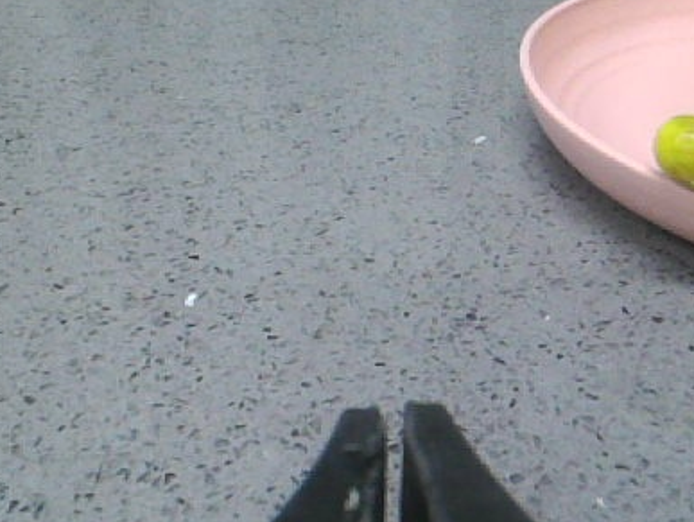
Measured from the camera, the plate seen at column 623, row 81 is 308 mm away.
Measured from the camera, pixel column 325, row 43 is 354 mm away.
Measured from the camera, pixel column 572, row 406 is 186 mm away.
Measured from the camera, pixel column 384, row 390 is 190 mm away.
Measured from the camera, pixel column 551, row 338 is 204 mm away.
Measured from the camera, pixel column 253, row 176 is 266 mm away.
